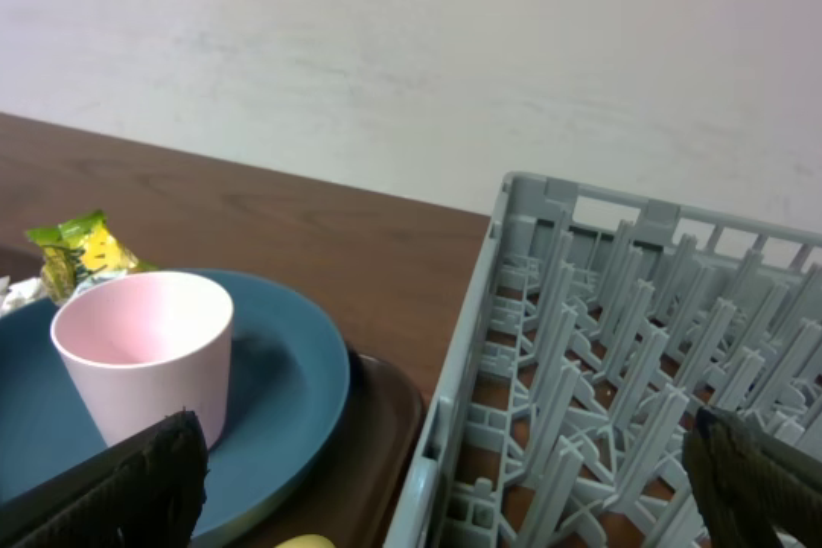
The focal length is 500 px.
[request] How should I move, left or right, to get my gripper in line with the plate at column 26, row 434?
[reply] In this image, the plate at column 26, row 434 sits on the gripper's left.
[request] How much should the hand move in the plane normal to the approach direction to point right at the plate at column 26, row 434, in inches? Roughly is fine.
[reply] In the gripper's frame, pointing the fingers straight at the plate at column 26, row 434 calls for a shift of 9 in left and 4 in down.
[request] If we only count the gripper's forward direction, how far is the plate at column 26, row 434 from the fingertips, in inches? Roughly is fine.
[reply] Ignoring sideways offset, the plate at column 26, row 434 is ahead of the fingertips along the gripper's axis by 5 in.
